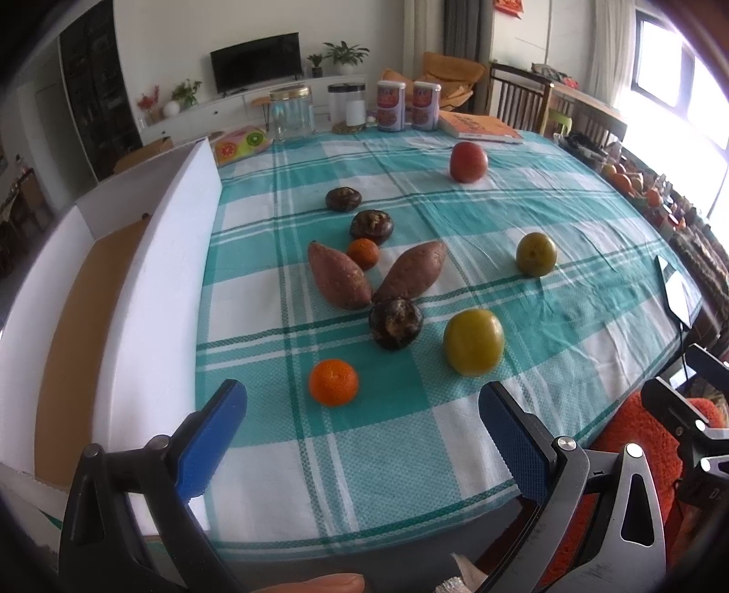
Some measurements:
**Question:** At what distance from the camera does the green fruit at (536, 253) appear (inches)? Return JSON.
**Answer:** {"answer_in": 10}

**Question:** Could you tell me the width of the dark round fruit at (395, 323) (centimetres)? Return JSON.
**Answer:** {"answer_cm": 4}

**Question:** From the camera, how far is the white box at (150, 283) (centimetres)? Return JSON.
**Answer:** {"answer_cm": 16}

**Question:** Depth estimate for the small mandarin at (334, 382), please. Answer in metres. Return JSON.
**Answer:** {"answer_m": 0.18}

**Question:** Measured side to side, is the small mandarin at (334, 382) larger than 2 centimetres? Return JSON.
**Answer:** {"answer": true}

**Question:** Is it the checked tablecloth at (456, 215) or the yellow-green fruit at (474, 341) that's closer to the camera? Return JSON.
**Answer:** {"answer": "yellow-green fruit"}

